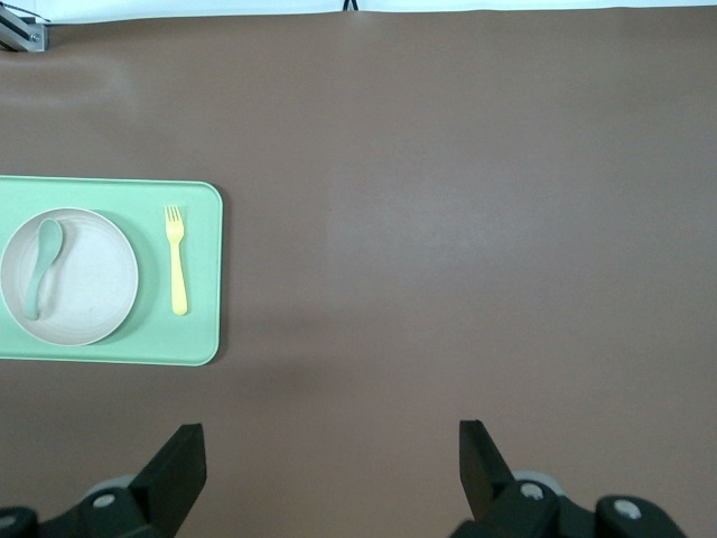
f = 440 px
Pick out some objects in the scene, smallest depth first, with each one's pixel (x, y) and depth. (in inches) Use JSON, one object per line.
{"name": "green spoon", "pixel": [50, 231], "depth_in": 24.6}
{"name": "yellow fork", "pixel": [175, 231], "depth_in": 24.7}
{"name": "white plate", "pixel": [91, 287], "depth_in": 24.8}
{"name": "green tray", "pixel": [150, 334], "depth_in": 24.8}

